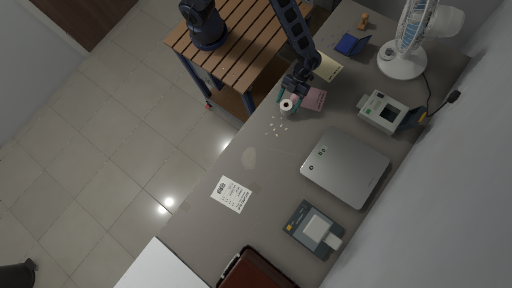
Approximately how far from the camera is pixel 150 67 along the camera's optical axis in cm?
253.7

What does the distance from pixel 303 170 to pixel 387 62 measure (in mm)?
615

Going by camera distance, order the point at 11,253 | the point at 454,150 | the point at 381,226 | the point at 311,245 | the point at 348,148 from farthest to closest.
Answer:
the point at 11,253 → the point at 348,148 → the point at 311,245 → the point at 381,226 → the point at 454,150

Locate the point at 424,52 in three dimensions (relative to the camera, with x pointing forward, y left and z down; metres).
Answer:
(1.275, -0.746, -0.405)

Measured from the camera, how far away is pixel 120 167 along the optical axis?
90.49 inches

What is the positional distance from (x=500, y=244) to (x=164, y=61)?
2.60 m

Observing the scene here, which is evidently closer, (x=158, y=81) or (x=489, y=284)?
(x=489, y=284)

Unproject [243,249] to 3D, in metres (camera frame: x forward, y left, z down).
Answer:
(1.142, 0.050, 0.418)

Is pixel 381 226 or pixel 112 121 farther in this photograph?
pixel 112 121

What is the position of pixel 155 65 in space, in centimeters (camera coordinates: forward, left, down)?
(253.6, 88.5, -69.1)

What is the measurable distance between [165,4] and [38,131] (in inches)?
63.16

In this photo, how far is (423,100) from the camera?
1.23m

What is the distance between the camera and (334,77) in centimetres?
131.4

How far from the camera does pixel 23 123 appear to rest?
253.2cm

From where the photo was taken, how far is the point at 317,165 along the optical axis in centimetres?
118.6

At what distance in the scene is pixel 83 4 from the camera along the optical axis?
93.35 inches

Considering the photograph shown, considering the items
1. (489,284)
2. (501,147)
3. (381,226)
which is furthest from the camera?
(381,226)

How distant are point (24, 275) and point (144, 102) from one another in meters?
1.52

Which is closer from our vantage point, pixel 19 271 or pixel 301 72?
pixel 301 72

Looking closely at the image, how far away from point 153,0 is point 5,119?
164.4cm

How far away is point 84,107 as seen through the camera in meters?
2.51

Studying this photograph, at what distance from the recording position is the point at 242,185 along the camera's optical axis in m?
1.23

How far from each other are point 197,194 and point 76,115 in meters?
1.86
